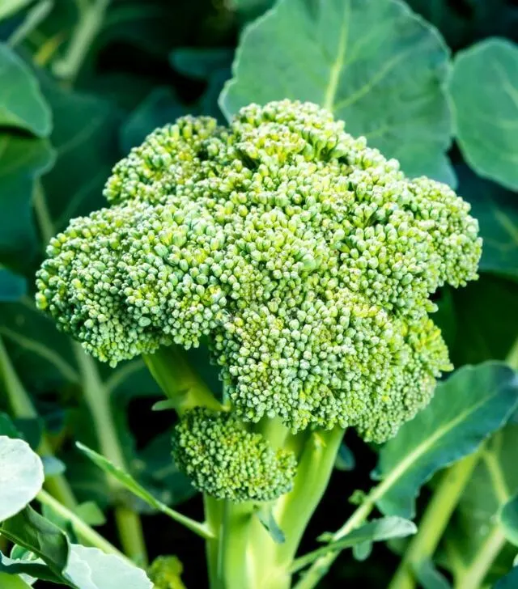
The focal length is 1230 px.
farther one between the broccoli leaf seen at 141,490 and the thick green stalk seen at 109,451: The thick green stalk
lens-to-pixel 125,187 distance: 434 millimeters
pixel 282,252/pixel 62,48 farther from lens: Pixel 62,48
camera depth of the broccoli seen at 269,269: 390 millimeters
estimated depth of pixel 330,248: 401 millimeters
